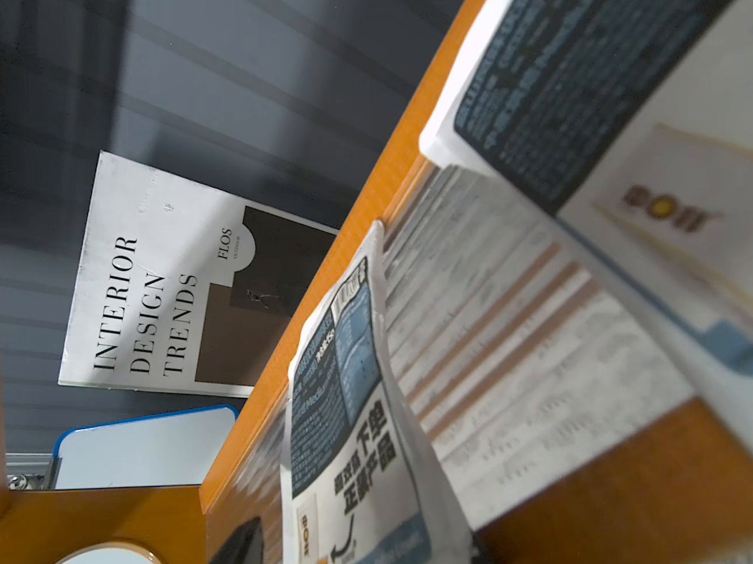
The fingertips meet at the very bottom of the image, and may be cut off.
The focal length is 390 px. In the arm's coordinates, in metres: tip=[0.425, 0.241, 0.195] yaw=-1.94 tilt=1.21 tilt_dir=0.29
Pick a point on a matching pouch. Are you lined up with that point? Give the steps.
Matching pouch: pixel (719, 193)
Spot straight below the gripper: (366, 545)
Gap right in the image ≈ 0.078 m
Gap up in the image ≈ 0.055 m
Image right, in the arm's axes = (cos(yaw), sin(yaw)) = (cos(-1.94), sin(-1.94)) = (-0.361, -0.933)
Image up, in the arm's axes = (-sin(yaw), cos(yaw)) = (0.933, -0.361)
Move = gap right × image right + gap up × image up = 0.078 × (-0.361, -0.933) + 0.055 × (0.933, -0.361) = (0.023, -0.093) m
Goal = tip + move = (0.425, 0.241) + (0.023, -0.093) = (0.448, 0.148) m
Length of the move = √(0.023² + (-0.093)²) = 0.096 m
Lined up (within 0.02 m)? 0.096 ≥ 0.02, so no
